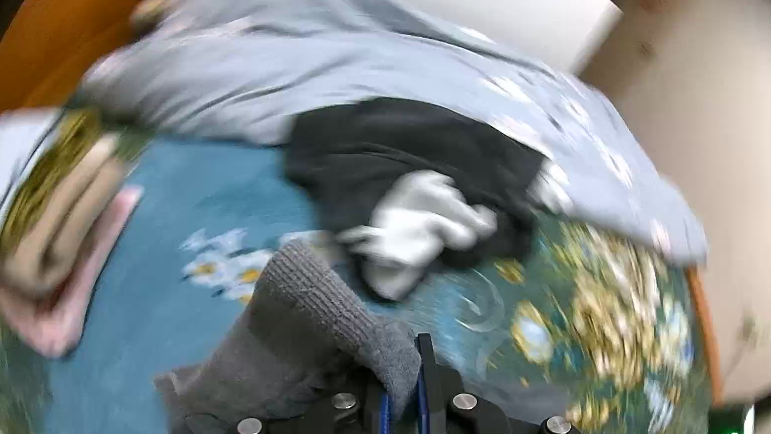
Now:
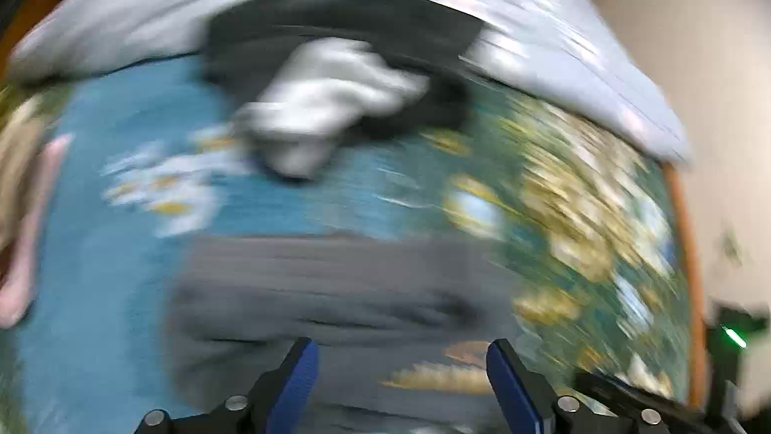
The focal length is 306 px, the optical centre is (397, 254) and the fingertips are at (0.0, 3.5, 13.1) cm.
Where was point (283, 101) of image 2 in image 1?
[389, 228]
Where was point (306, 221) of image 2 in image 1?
[398, 340]
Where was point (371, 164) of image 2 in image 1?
[451, 291]
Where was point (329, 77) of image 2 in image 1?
[426, 211]
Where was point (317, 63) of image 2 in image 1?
[416, 195]
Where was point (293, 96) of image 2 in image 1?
[397, 225]
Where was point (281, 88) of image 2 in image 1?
[387, 216]
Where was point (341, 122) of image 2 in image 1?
[432, 254]
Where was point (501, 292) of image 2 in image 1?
[560, 408]
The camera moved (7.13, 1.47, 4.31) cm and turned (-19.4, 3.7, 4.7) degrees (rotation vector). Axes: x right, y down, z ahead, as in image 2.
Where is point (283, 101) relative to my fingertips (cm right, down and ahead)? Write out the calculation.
Same point in image 1: (389, 228)
Lens distortion: too large to triangulate
Estimated depth ≈ 23.6 cm
Right of the camera ≈ -10.2 cm
Down from the camera ≈ -13.8 cm
From the fingertips = (right, down, depth) − fingertips = (-10.2, -13.8, 23.6) − (0.0, 3.5, 13.1) = (-10.2, -17.3, 10.5) cm
If I closed now, would that point be between the fingertips? no
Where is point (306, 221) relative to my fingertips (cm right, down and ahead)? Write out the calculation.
Same point in image 1: (398, 340)
Lens distortion: small
Without the rotation = (398, 340) rotated by (19.4, -3.7, -4.7) degrees = (381, 235)
Shift in x = 381 − 306 = 75 px
Pixels from centre = 381 − 397 = -16 px
Depth = (focal length × move right − pixels from centre × move ahead) / shift = (306 × 7.13 − (-16) × 4.31) / 75 = (2181.78 − (-68.96)) / 75 = 2250.74 / 75 = 30.0 cm
Right of the camera ≈ -9.2 cm
Down from the camera ≈ -3.3 cm
From the fingertips = (right, down, depth) − fingertips = (-9.2, -3.3, 30.0) − (0.0, 3.5, 13.1) = (-9.2, -6.8, 16.9) cm
If I closed now, would that point be between the fingertips? no
